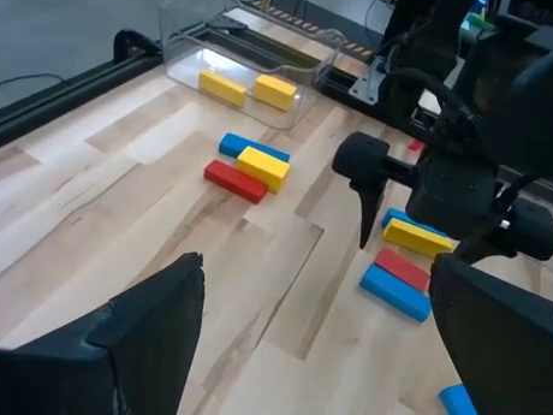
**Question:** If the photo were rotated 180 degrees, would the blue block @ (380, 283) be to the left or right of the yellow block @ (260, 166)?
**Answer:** Left

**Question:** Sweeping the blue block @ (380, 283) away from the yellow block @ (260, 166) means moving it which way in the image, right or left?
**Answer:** Right

